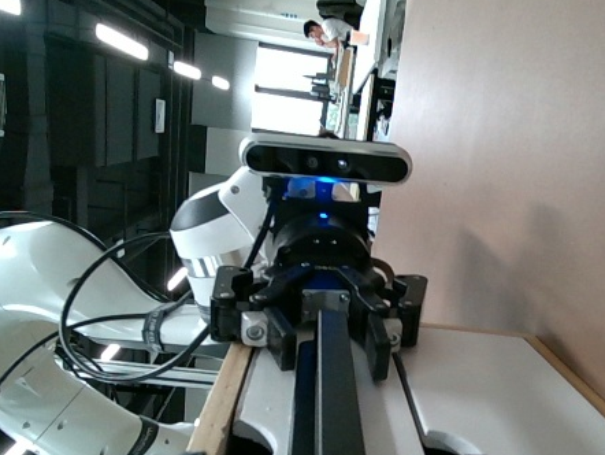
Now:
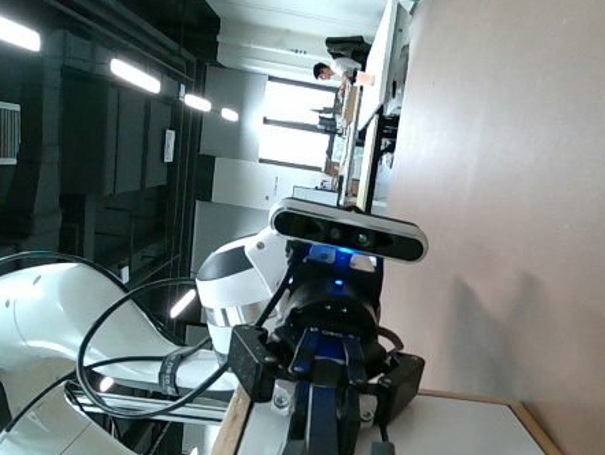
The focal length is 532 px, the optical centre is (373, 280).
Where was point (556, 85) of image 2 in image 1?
[572, 1]
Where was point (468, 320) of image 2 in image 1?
[476, 262]
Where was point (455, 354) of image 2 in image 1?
[462, 299]
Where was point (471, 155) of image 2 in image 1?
[476, 94]
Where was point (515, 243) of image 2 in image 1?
[527, 175]
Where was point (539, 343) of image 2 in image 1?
[556, 273]
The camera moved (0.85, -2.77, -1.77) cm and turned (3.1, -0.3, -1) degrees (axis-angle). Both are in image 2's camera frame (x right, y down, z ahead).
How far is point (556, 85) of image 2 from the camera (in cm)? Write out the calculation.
In image 1: (572, 1)
Lens distortion: small
Without the rotation = (572, 1) rotated by (-3.1, 0.3, 1) degrees = (574, 40)
Parallax in y = 40 - 85 = -45 px
Pixels from centre = 40 - 280 = -240 px
Depth = (focal length · move down - pixels from centre · move ahead) / parallax = (532 · (-2.77) - (-240) · (-1.77)) / (-45) = (-1473.64 - 424.8) / (-45) = -1898.44 / (-45) = 42.2 cm
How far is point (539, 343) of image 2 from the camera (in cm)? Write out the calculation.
In image 1: (556, 273)
Lens distortion: small
Without the rotation = (556, 273) rotated by (-3.1, 0.3, 1) degrees = (559, 305)
Parallax in y = 305 - 343 = -38 px
Pixels from centre = 305 - 280 = 25 px
Depth = (focal length · move down - pixels from centre · move ahead) / parallax = (532 · (-2.77) - 25 · (-1.77)) / (-38) = (-1473.64 - (-44.25)) / (-38) = -1429.39 / (-38) = 37.6 cm
